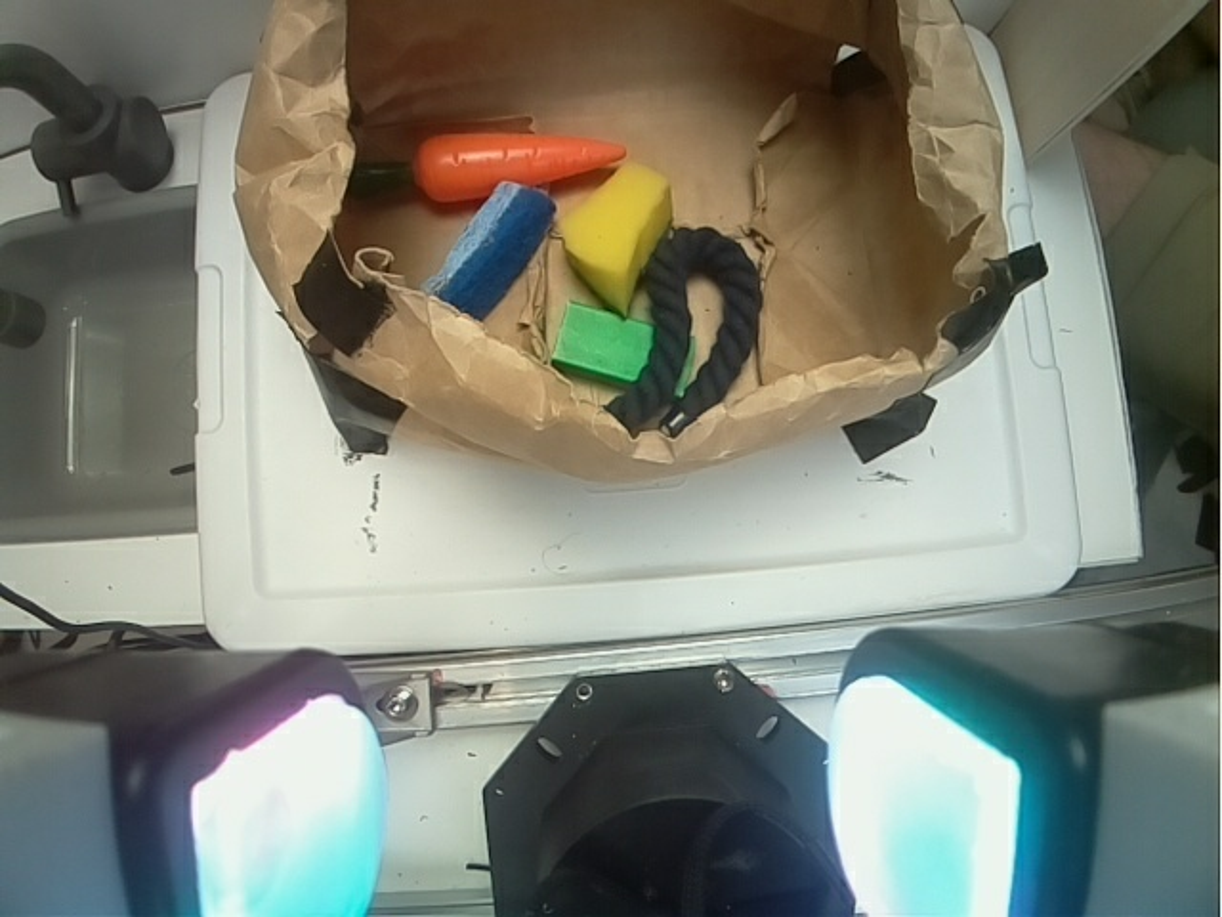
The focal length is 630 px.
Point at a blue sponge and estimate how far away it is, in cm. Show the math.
Position in the image: (493, 249)
Edge pixels: (467, 229), (522, 270)
Span in the image = √((522 − 467)² + (270 − 229)²) = 69 px
True span ≈ 3.0 cm
Depth = focal length × true span / span in the image = 630 × 3.0 / 69 = 27.4 cm
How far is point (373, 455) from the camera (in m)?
0.295
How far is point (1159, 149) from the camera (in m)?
0.394
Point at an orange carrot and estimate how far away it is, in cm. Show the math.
Position in the image: (461, 167)
Edge pixels: (413, 168), (594, 168)
Span in the image = 594 − 413 = 181 px
True span ≈ 8.2 cm
Depth = focal length × true span / span in the image = 630 × 8.2 / 181 = 28.5 cm
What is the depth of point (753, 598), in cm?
28.1
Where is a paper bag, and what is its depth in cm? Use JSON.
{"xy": [850, 172], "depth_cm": 29.3}
